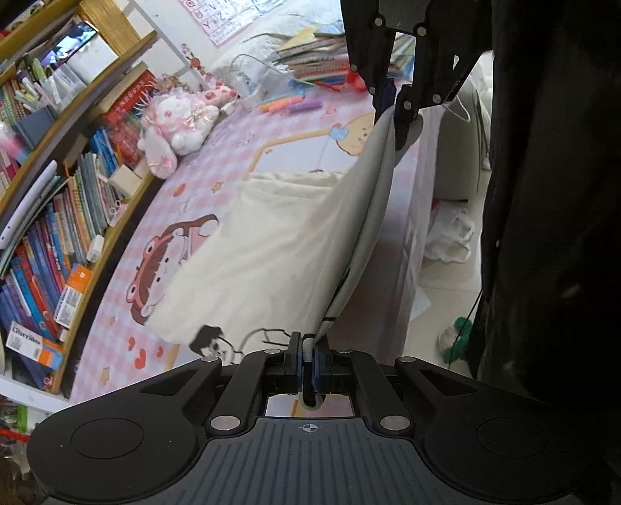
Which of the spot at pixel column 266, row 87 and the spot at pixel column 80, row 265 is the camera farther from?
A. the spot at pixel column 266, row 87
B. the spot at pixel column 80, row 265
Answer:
A. the spot at pixel column 266, row 87
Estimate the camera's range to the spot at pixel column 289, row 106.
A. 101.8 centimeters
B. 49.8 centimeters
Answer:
B. 49.8 centimeters
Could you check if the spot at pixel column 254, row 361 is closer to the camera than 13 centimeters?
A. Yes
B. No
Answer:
A. Yes
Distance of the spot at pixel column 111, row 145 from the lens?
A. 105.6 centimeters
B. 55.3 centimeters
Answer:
B. 55.3 centimeters
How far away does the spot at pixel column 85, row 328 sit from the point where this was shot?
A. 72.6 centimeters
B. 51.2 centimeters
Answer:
B. 51.2 centimeters
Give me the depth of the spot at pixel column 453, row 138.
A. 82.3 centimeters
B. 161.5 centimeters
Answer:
A. 82.3 centimeters
